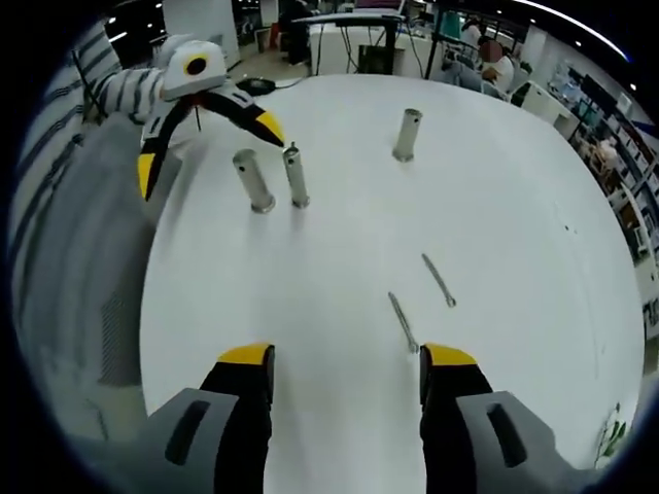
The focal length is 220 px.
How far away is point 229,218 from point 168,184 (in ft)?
0.528

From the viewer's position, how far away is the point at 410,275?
0.574ft

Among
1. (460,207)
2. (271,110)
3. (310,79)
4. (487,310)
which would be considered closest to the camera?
(487,310)

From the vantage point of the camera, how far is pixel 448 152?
0.834ft

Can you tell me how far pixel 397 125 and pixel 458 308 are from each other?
268 mm

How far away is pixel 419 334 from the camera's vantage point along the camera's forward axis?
0.152 m

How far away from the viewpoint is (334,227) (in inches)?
7.70

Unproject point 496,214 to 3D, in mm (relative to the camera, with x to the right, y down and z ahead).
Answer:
(186, -44, 207)

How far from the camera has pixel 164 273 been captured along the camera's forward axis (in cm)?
17.3

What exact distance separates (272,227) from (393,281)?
11.8 centimetres

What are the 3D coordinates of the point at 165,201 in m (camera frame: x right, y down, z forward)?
(-0.251, -0.073, 0.235)

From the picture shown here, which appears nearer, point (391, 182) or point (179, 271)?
point (179, 271)

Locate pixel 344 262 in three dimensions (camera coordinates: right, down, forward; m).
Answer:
(0.004, 0.009, 0.180)

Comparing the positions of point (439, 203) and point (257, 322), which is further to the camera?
point (439, 203)

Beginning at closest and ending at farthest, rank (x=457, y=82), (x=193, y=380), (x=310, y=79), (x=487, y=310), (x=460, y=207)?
(x=193, y=380) → (x=487, y=310) → (x=460, y=207) → (x=310, y=79) → (x=457, y=82)

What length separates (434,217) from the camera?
0.202 metres

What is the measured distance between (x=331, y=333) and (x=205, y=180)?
0.237 metres

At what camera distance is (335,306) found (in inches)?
6.44

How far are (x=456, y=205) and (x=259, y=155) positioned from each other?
243 mm

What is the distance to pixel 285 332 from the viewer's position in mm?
154

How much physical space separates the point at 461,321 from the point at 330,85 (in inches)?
18.34

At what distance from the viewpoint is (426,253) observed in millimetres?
184

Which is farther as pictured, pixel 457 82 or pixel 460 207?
pixel 457 82
